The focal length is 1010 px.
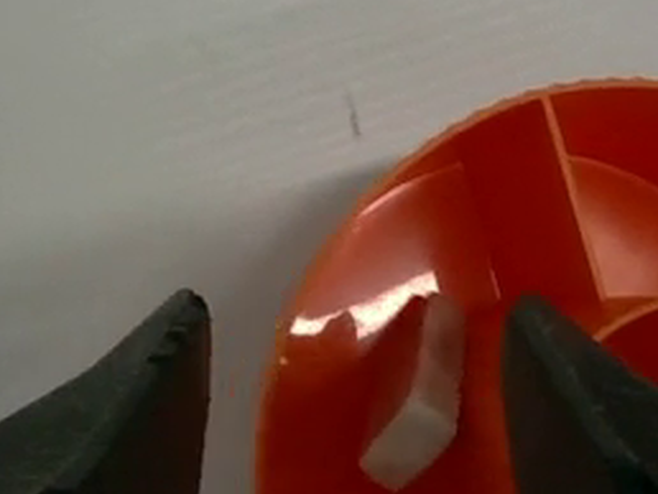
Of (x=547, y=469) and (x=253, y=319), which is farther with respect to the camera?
(x=253, y=319)

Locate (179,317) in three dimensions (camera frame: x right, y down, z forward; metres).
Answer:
(-0.019, 0.009, 0.134)

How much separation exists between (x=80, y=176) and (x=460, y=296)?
0.113m

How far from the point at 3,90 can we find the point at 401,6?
0.114 metres

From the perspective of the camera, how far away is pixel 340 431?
0.209m

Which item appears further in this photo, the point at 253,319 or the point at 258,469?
the point at 253,319

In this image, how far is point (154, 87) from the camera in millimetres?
279

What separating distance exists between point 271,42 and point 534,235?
0.375ft

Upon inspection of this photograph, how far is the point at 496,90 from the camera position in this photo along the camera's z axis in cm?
29.2

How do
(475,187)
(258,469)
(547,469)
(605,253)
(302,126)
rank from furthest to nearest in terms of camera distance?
(302,126) → (605,253) → (475,187) → (258,469) → (547,469)

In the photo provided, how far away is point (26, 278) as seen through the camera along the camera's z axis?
272 mm

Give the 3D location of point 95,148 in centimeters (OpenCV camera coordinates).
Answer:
(-6.4, -2.7, 27.6)

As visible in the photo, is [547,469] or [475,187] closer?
[547,469]

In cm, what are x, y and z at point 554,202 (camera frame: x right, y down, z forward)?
(4.4, -0.9, 19.6)

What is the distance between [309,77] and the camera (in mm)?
285

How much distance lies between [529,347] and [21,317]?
7.12 inches

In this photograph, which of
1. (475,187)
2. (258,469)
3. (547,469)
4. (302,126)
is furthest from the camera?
(302,126)

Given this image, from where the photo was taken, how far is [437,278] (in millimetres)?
224

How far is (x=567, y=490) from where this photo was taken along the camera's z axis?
10.3cm

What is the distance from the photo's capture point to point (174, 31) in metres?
0.281

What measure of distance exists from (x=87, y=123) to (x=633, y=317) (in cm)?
16.6

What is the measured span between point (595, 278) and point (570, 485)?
3.66 inches

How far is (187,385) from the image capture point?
0.127m
